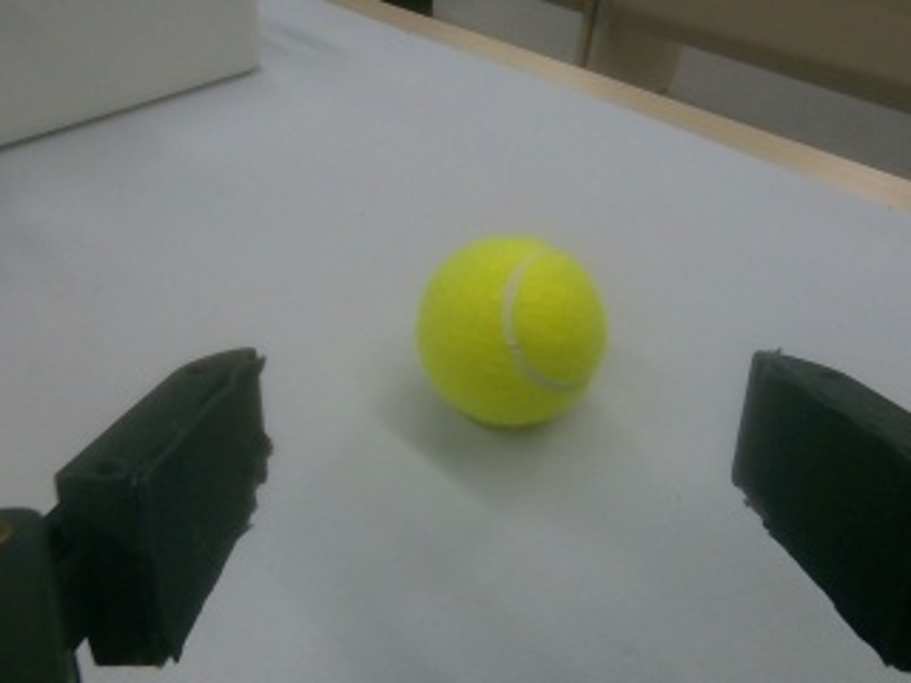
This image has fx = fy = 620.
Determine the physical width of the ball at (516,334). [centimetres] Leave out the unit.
6.4
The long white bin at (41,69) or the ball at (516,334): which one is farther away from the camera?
long white bin
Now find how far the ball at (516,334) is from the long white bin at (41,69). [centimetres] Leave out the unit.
33.9
